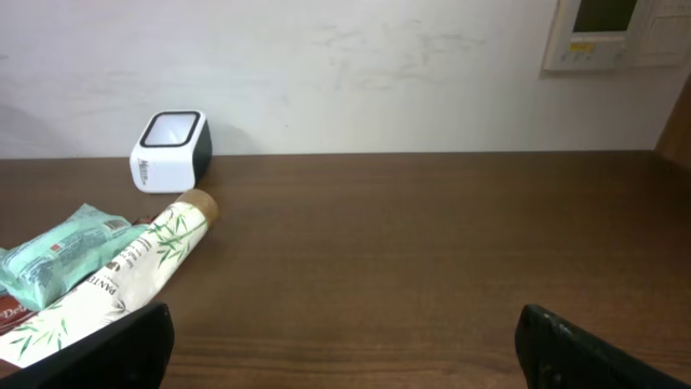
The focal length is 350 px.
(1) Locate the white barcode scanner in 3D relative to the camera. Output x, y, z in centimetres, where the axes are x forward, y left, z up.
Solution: (49.2, 24.2, 5.7)
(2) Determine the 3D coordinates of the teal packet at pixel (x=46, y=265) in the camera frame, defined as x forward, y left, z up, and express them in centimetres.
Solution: (28.6, 24.4, -6.0)
